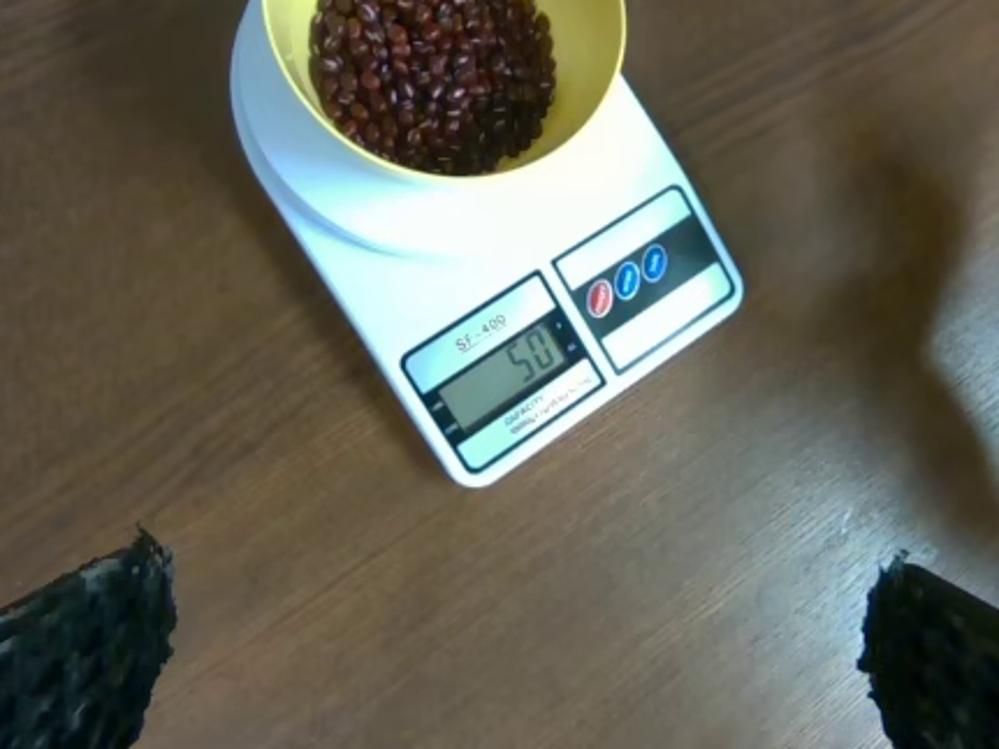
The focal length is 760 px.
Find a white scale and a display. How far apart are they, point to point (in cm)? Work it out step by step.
White scale: at (527, 284), depth ≈ 30.6 cm
Display: at (527, 358), depth ≈ 30.6 cm
Offset in the image plane ≈ 3.0 cm
Depth offset = 30.6 - 30.6 = 0.0 cm
Distance = √(offset in the image plane² + depth offset²) = √(3.0² + 0.0²) = 3.0 cm
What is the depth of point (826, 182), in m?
0.367
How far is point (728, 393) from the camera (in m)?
0.344
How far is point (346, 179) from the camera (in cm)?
27.4
